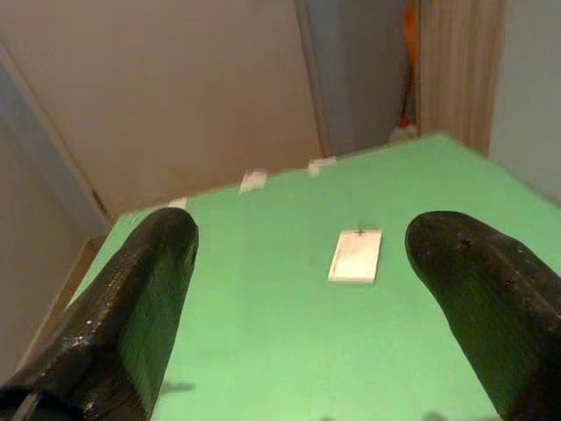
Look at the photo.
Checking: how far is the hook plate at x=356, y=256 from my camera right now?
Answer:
38 cm.
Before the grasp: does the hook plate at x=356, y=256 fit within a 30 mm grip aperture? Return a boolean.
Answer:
False
